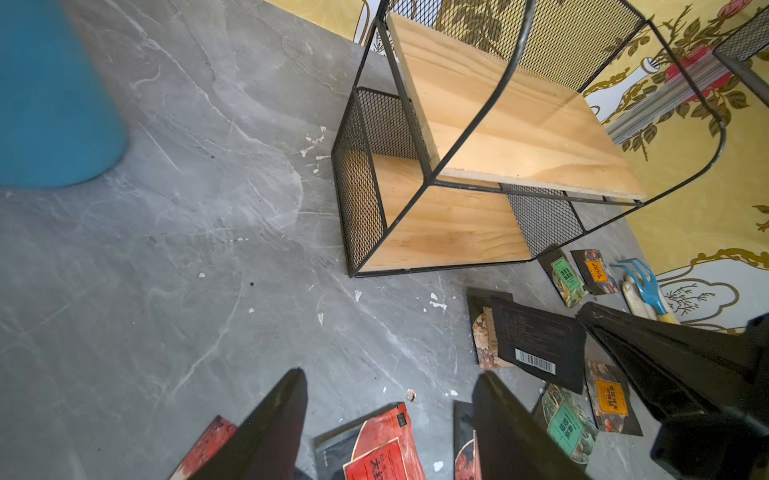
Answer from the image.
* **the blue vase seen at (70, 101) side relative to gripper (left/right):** Left
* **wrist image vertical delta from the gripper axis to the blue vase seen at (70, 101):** 8.1 cm up
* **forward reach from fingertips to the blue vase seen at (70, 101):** 13.5 cm
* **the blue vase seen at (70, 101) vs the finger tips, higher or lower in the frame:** Higher
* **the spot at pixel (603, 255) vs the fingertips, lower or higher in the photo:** Higher
